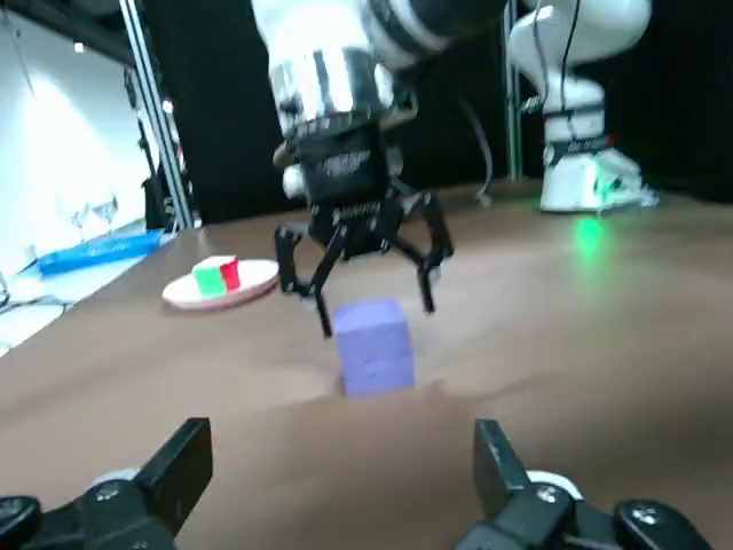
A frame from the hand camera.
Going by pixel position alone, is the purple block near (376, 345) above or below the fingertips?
Above.

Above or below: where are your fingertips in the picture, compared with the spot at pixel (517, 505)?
Above.

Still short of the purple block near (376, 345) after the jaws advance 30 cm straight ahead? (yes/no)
No.

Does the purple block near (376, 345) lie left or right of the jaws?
Right.

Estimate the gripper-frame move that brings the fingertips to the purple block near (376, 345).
Right: 1.1 cm; down: 2.7 cm; forward: 20.3 cm.

